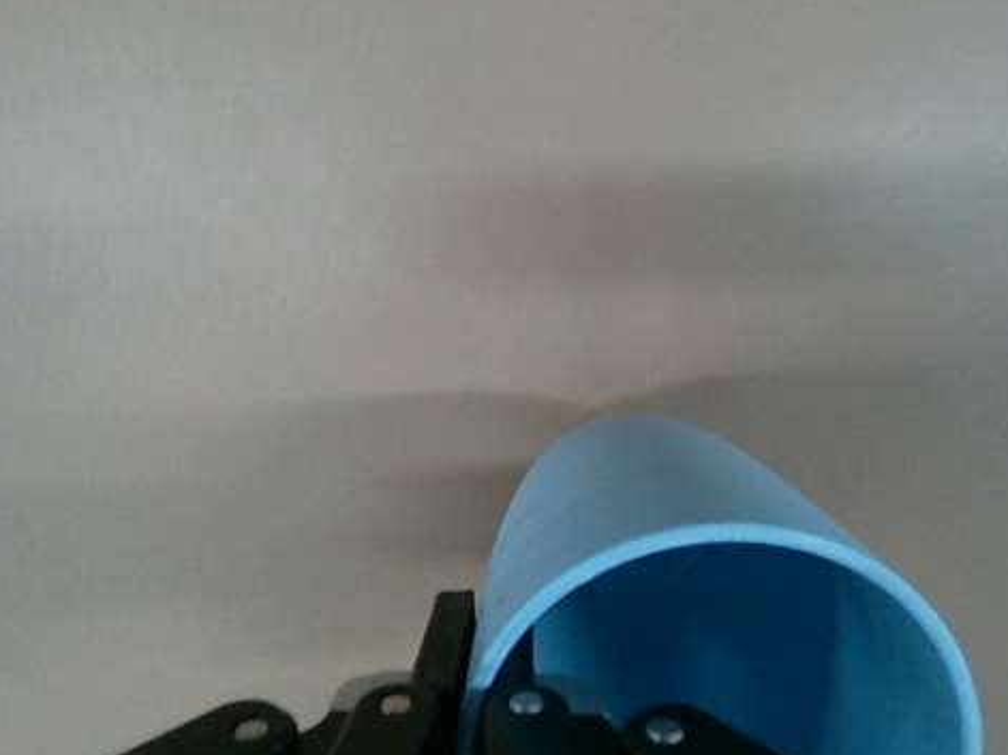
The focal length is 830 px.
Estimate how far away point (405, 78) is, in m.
0.221
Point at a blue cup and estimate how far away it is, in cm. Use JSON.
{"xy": [666, 572], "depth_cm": 22.6}
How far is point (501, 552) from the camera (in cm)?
15.7
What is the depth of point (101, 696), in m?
0.247
